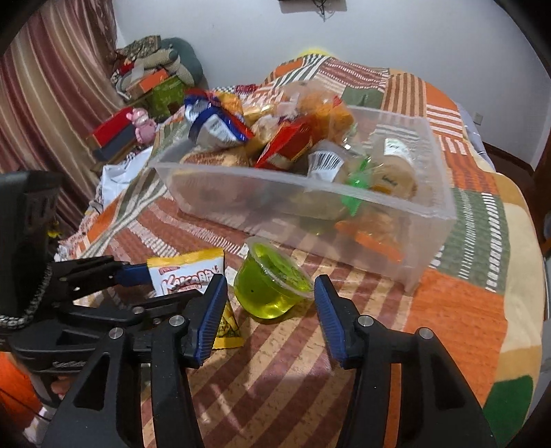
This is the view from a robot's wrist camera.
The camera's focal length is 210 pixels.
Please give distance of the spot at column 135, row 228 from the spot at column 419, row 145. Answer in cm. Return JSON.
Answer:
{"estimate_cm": 34.1}
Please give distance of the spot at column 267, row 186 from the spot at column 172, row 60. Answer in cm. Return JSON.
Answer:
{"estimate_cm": 171.5}
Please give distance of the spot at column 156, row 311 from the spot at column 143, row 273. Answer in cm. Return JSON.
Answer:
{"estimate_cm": 6.3}
